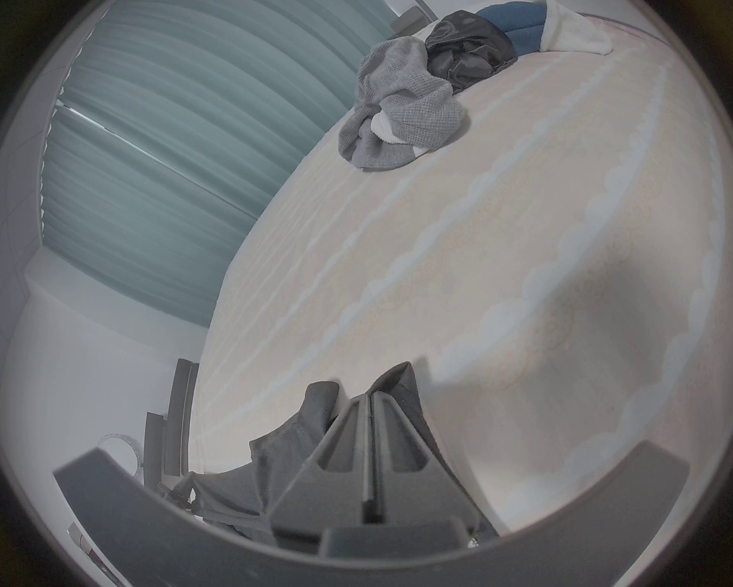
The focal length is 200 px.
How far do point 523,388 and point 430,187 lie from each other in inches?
6.33

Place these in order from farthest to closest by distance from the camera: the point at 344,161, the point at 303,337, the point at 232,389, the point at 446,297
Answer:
the point at 344,161
the point at 232,389
the point at 303,337
the point at 446,297

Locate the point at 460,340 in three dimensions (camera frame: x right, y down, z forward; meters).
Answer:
(0.050, 0.025, 0.097)

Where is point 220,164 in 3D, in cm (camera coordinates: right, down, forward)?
(-97.3, -86.4, 98.5)

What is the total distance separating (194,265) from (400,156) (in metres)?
2.04

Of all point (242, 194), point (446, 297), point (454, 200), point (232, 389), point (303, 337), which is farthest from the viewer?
point (242, 194)

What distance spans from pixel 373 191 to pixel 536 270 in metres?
0.19

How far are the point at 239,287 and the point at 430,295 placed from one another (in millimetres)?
641

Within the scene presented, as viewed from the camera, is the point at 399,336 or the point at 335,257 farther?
the point at 335,257

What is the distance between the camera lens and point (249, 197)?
1219 mm

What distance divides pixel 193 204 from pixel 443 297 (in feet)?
5.84

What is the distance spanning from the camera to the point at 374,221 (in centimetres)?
19.2

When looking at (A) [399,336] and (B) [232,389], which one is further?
(B) [232,389]

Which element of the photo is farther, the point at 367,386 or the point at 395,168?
the point at 395,168

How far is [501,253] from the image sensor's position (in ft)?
0.32

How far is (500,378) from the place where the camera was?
0.253ft

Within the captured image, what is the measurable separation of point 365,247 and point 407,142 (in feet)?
0.43

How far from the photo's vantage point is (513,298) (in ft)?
0.28

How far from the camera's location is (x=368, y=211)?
208mm

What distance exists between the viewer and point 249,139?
3.100 feet

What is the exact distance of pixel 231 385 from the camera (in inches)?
12.38

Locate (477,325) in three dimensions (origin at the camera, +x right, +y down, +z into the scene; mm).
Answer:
(58, 16, 94)

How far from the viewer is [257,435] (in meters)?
0.19
